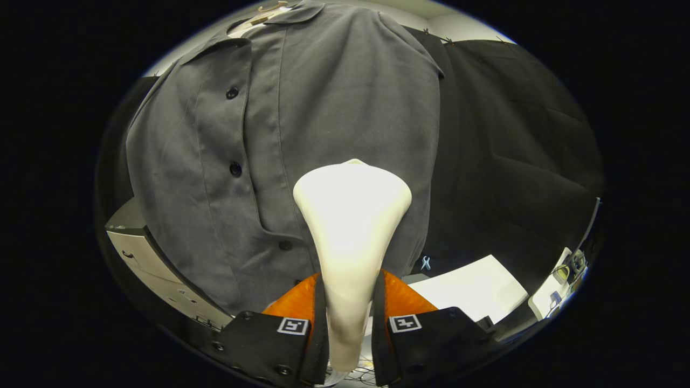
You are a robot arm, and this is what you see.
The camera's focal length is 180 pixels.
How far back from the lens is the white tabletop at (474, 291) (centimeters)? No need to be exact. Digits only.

47

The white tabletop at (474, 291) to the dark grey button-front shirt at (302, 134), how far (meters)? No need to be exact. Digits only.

0.78

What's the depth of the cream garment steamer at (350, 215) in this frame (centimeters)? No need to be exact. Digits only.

14

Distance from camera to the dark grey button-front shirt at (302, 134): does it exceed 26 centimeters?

no

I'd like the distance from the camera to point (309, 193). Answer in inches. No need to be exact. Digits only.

6

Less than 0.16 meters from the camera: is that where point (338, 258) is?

yes

